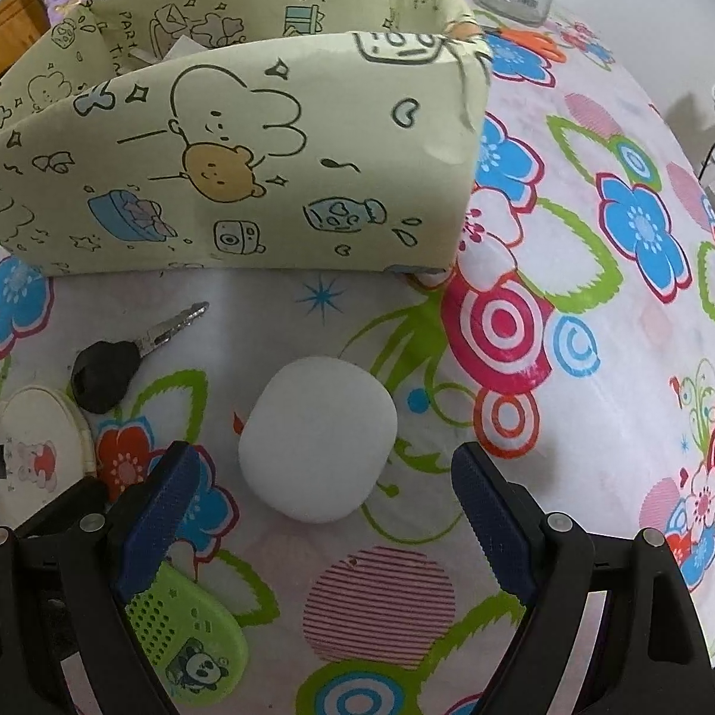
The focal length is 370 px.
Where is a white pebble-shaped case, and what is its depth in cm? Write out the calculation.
Pixel: (319, 436)
Edges: (280, 512), (355, 365)
Apparent size = sqrt((355 - 280)^2 + (512 - 365)^2) = 165 px
Real size: about 5.5 cm
Depth = focal length * real size / apparent size = 370 * 5.5 / 165 = 12.3 cm
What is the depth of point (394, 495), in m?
0.12
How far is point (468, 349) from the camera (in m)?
0.13
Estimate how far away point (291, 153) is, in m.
0.08
